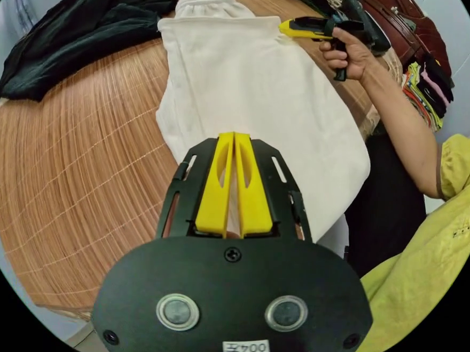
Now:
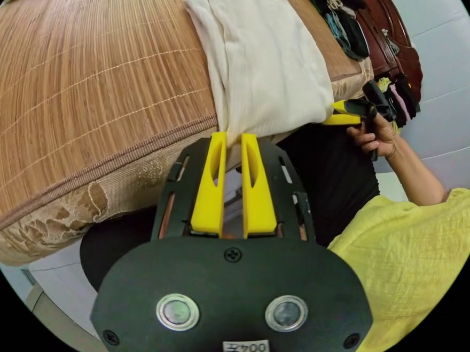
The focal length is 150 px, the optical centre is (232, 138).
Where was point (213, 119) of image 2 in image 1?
hidden
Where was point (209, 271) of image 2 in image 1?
on the gripper
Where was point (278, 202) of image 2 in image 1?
on the gripper
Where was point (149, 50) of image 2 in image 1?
[142, 203]
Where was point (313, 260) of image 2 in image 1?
on the gripper
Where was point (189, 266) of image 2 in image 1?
on the gripper
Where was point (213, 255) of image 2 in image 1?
on the gripper
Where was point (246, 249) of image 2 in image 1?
on the gripper
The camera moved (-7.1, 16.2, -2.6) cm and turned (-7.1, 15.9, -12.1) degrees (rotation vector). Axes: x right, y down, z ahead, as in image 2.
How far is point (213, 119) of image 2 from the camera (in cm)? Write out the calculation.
Same point in image 1: hidden, so can't triangulate
Depth by eye ≈ 19.6 cm
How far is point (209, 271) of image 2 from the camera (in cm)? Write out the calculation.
Same point in image 1: it moves with the camera, so can't triangulate
Depth by eye ≈ 4.0 cm
